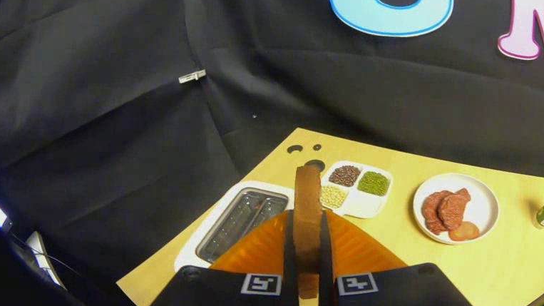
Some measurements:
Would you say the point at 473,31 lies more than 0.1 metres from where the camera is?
yes

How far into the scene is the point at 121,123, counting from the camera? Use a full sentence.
Relative to the camera, the point at 121,123 sits at a depth of 0.624 metres.

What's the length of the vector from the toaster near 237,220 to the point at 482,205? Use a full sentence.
In the real scene, the toaster near 237,220 and the point at 482,205 are separated by 0.473 metres, point to point.

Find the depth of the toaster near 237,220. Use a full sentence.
Measured from the camera, the toaster near 237,220 is 0.293 metres away.

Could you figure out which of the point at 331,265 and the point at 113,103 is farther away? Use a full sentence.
When the point at 331,265 and the point at 113,103 are compared by camera distance, the farther is the point at 113,103.

